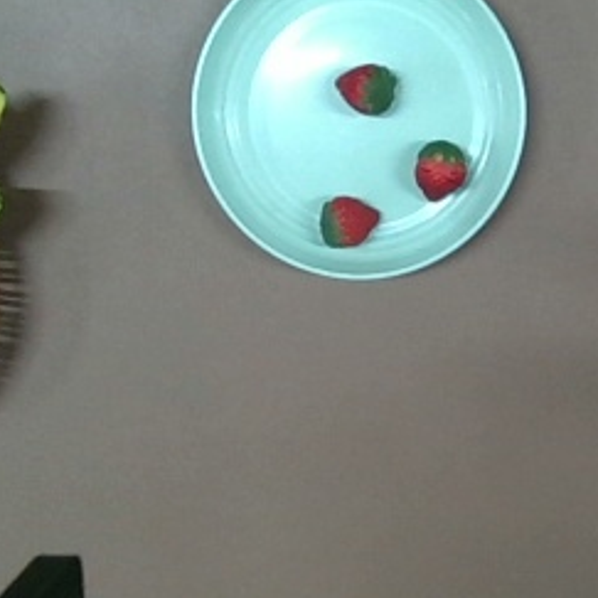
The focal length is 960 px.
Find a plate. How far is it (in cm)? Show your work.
Location: (279, 139)
Endpoints: (193, 111), (525, 111)
Span in pixels = 525 - 193 = 332 px
Real span ≈ 19.9 cm
Distance from the camera = focal length · real span / span in pixels = 960 · 19.9 / 332 = 57.5 cm
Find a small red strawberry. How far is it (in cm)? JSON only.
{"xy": [444, 163], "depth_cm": 57.3}
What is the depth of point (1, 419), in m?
0.626
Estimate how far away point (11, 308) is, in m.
0.613
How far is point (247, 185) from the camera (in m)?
0.585
